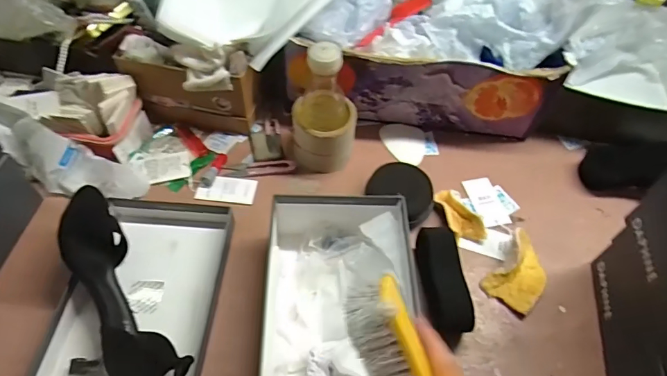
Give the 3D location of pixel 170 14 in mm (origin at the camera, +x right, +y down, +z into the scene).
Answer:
(-211, -224, 568)

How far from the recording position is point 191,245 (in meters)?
0.561

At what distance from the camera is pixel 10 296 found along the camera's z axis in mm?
535

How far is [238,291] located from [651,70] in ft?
2.579

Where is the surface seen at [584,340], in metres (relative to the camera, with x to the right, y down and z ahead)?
(0.297, 0.180, 0.521)

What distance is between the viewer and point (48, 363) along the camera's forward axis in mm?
469

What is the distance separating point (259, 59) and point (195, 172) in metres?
0.182

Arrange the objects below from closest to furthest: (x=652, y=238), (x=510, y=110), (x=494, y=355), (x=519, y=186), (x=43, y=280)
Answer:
1. (x=652, y=238)
2. (x=494, y=355)
3. (x=43, y=280)
4. (x=510, y=110)
5. (x=519, y=186)

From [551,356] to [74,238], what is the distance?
0.551 metres

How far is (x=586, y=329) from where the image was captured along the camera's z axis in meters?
0.530

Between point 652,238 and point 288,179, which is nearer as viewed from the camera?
point 652,238

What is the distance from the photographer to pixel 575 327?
1.751 feet

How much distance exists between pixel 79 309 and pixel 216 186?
22.2 centimetres

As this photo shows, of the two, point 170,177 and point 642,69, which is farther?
point 642,69

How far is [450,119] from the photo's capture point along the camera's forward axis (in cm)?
66.9

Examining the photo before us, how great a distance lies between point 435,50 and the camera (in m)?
0.604

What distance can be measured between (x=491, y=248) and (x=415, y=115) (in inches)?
9.01

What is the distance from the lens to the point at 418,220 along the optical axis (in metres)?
0.593

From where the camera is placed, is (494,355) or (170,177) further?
(170,177)

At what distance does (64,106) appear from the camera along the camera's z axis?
0.608m

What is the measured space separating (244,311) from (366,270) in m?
0.155

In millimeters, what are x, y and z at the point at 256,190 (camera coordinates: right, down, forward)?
(-108, 3, 619)

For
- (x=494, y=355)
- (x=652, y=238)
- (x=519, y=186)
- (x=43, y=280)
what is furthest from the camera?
(x=519, y=186)
